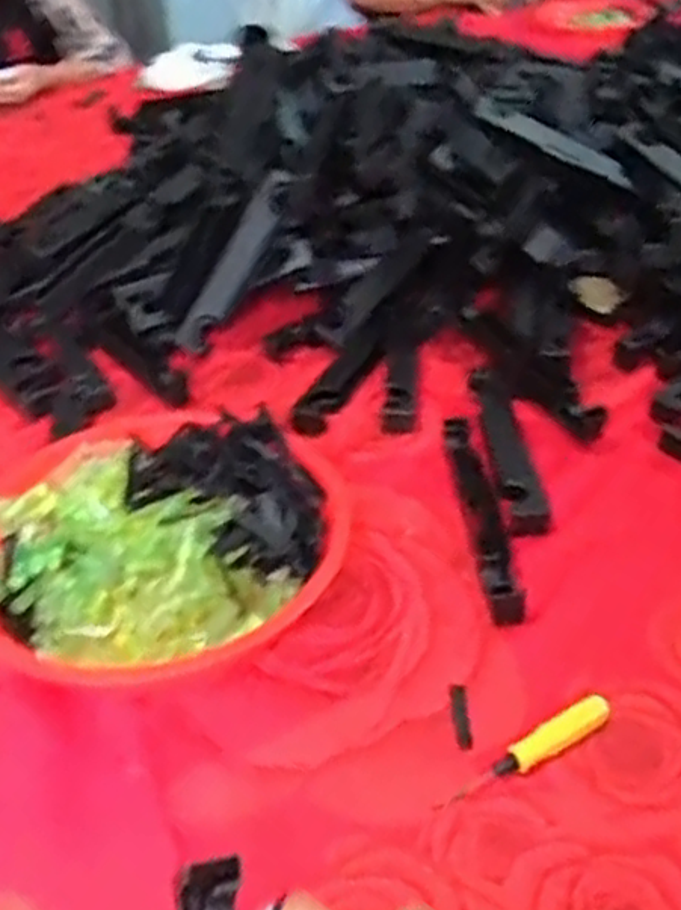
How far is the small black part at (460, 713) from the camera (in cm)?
58.4
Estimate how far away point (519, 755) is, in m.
0.545
